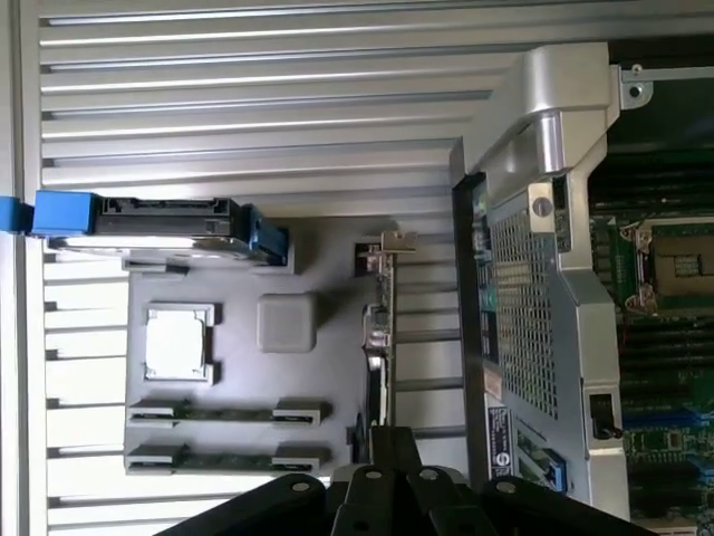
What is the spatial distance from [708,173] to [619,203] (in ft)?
0.249

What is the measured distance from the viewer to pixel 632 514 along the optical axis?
33.6cm

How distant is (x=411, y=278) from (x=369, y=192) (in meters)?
0.080

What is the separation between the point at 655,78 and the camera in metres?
0.201

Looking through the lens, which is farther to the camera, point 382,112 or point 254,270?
point 382,112

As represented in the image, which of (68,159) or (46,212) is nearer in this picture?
(46,212)

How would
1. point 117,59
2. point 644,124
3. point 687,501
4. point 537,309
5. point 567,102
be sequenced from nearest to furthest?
1. point 567,102
2. point 537,309
3. point 644,124
4. point 687,501
5. point 117,59

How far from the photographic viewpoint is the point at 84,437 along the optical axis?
14.07 inches

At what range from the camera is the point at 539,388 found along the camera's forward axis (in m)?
0.239

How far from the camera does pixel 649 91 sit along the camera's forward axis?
0.201 m

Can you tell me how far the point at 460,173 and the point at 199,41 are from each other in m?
0.251

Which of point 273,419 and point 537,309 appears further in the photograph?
point 273,419

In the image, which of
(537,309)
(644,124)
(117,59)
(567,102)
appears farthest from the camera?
(117,59)

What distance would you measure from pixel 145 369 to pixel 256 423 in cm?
9.7

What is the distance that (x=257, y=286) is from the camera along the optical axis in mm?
354

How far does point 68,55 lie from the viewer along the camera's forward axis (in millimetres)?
373

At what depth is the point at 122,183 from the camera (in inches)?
14.47

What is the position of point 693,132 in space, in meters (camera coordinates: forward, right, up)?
(0.311, 0.242, 0.101)

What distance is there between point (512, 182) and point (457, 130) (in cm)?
12.8

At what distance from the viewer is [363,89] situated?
1.220 ft

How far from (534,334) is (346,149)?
217mm

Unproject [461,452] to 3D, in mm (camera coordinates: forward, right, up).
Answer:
(356, 86, -146)

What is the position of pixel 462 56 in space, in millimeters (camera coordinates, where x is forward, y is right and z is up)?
(371, 90, 184)
